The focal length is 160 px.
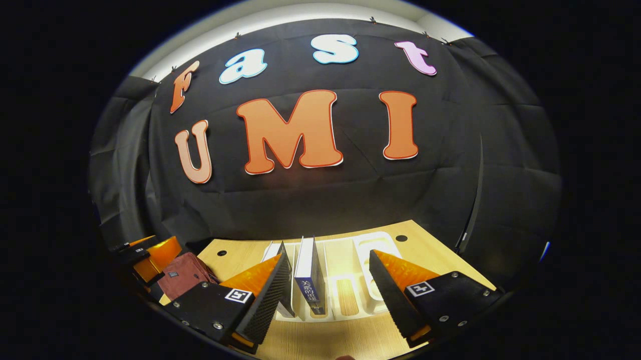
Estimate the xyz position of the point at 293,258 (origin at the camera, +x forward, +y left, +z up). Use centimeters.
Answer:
(43.9, 8.4, -25.8)

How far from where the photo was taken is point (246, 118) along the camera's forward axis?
1.711ft

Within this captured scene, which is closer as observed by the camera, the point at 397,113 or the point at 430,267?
the point at 430,267

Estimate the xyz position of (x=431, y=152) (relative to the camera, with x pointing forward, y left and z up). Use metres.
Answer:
(0.597, -0.502, 0.164)

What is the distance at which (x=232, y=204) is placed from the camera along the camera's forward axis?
644mm

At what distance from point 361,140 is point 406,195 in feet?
1.181

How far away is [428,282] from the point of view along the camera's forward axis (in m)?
0.067

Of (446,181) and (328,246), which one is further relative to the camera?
(446,181)

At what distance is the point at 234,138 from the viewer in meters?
0.549

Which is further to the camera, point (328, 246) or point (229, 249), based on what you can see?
point (229, 249)

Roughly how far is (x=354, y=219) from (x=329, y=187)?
0.711 ft

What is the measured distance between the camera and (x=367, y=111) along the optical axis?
0.535 m

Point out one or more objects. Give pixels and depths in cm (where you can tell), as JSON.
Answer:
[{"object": "white bookshelf", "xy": [373, 245], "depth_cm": 41.8}, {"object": "blue-spined book", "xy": [308, 279], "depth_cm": 25.1}, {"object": "schoolbag", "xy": [183, 277]}]

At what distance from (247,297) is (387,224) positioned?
78.9 cm

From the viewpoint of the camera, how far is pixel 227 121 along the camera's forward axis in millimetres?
524

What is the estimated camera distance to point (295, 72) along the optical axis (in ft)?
1.585

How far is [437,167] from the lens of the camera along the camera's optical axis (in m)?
0.624

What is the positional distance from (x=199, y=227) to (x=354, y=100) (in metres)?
0.981
